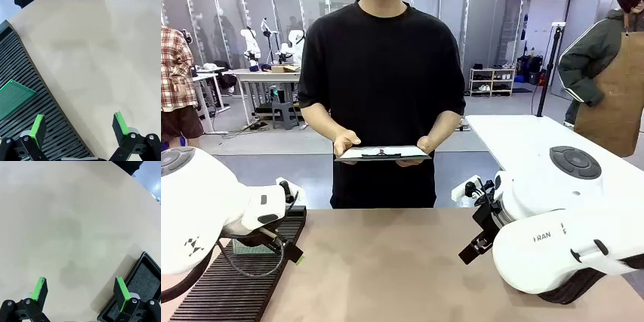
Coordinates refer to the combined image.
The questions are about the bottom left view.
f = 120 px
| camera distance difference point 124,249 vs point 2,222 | 0.046 meters |
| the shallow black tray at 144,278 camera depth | 0.269 meters |
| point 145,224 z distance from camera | 0.306 meters |
